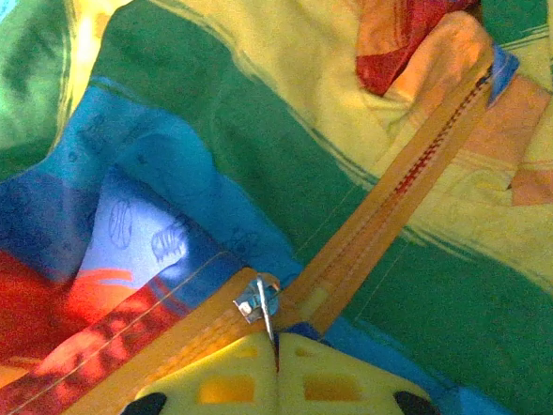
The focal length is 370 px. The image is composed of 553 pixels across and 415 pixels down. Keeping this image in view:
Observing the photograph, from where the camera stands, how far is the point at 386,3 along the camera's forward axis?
0.576 ft

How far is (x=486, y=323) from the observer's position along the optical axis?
14.8 cm

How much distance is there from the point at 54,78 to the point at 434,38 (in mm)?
220

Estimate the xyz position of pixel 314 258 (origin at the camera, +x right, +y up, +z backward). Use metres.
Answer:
(0.018, -0.024, -0.174)

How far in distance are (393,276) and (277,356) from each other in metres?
0.103

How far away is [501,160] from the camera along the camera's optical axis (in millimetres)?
161

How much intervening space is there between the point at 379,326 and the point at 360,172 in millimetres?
71

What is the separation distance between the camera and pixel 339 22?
0.176 meters

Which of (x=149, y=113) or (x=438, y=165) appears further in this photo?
(x=149, y=113)

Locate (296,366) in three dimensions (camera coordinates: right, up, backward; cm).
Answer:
(0.4, -3.1, -7.1)

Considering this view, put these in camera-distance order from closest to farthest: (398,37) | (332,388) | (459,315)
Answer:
(332,388) → (459,315) → (398,37)

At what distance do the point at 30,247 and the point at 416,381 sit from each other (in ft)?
0.641

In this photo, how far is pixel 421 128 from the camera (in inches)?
6.55

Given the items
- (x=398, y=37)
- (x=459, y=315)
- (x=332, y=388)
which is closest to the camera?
(x=332, y=388)

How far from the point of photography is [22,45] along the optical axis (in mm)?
237

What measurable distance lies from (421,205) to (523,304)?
0.185ft

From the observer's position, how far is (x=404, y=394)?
0.200 feet

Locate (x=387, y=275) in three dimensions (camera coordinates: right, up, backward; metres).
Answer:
(0.050, -0.031, -0.165)

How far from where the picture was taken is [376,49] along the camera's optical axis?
17.8 centimetres

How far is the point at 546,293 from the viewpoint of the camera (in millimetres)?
144

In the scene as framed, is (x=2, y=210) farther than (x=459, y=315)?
Yes

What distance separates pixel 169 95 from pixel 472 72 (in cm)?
14.2
